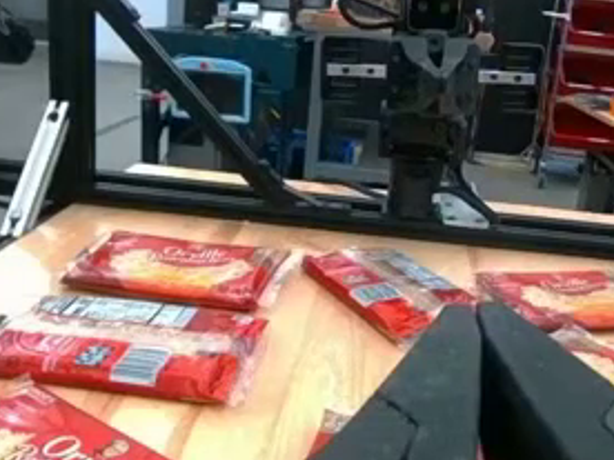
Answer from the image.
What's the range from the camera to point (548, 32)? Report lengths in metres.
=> 4.28 metres
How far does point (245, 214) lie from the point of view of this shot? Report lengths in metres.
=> 0.77 metres
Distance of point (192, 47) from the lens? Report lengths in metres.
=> 2.73 metres
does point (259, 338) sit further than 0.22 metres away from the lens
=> Yes
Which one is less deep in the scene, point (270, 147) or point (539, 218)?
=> Point (539, 218)
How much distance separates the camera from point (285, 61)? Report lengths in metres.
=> 2.71 metres
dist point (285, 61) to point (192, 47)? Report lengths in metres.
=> 0.35 metres
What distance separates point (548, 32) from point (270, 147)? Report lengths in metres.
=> 2.33 metres
